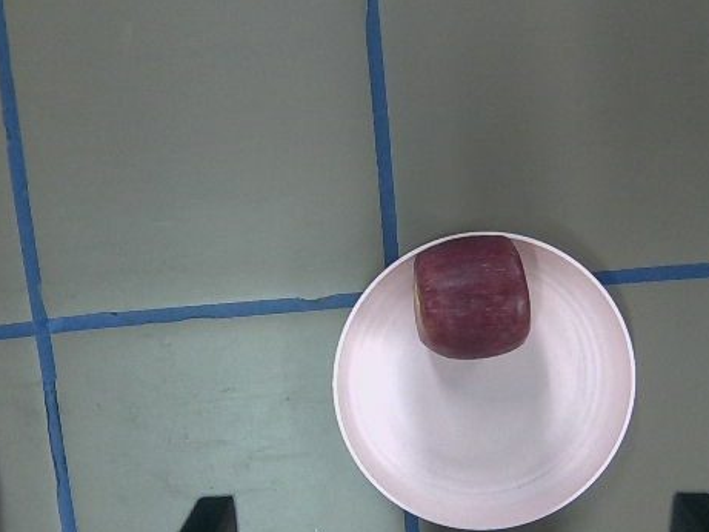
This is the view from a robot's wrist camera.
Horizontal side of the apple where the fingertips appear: left
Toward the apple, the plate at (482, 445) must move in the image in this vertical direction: up.
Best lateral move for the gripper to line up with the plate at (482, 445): right.
